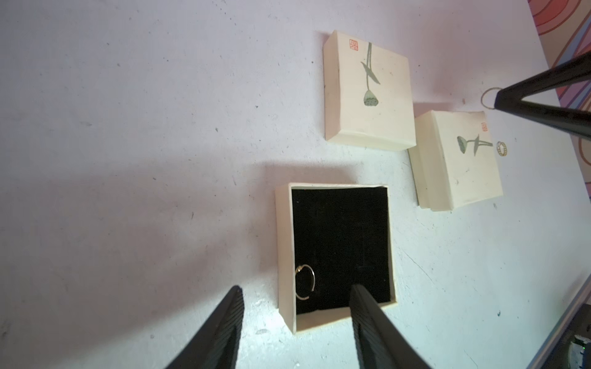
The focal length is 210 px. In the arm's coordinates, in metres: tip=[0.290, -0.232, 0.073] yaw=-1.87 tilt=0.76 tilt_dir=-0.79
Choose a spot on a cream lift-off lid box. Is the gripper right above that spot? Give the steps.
Cream lift-off lid box: pixel (285, 239)
Where the gripper would land: (262, 271)
Offset right in the image ~ 0.010 m
Offset up in the image ~ 0.022 m
Image right, in the arm's axes = (cos(yaw), sin(yaw)) = (cos(-1.87), sin(-1.87)) = (-0.295, -0.956)
Image up, in the arm's axes = (-sin(yaw), cos(yaw)) = (0.956, -0.295)
Move = offset right * image right + offset up * image up = 0.010 * (-0.295, -0.956) + 0.022 * (0.956, -0.295) = (0.018, -0.016) m
Target = tip + move = (0.290, -0.232) + (0.018, -0.016) = (0.308, -0.248) m
Distance to move = sqrt(0.018**2 + (-0.016)**2) = 0.024 m
Lined up (within 0.02 m)? 0.024 >= 0.02, so no
